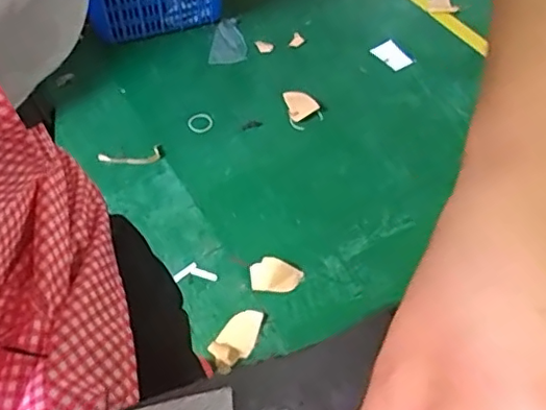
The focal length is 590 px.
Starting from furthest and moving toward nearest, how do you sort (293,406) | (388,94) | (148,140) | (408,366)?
(388,94) > (148,140) > (293,406) > (408,366)

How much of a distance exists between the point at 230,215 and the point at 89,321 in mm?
885

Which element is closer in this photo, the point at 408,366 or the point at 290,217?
the point at 408,366

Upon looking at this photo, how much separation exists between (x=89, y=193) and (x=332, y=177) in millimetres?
944

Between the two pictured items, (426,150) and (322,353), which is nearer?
(322,353)

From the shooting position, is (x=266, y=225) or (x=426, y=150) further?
(x=426, y=150)

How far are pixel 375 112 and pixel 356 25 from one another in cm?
36.7

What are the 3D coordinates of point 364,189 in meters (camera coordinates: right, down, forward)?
(0.195, -0.036, 1.265)

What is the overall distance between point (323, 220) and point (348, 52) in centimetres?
55.4

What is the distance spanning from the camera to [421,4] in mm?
1699

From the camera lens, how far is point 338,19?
5.393ft

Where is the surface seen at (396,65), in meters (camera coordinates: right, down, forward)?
(0.323, -0.365, 1.510)

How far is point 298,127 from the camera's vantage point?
1372mm

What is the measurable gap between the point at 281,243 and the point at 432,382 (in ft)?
3.370

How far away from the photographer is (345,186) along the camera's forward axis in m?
1.273

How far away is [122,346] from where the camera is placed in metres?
0.316

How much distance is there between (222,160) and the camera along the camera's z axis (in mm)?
1299

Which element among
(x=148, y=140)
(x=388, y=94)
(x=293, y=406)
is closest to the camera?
(x=293, y=406)

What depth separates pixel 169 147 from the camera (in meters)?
1.303

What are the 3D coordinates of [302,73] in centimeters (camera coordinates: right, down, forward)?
(7.8, -34.1, 149.8)

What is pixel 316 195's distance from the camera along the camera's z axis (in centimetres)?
125.5

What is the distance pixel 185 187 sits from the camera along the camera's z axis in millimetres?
1242

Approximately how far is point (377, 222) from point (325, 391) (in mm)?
1035
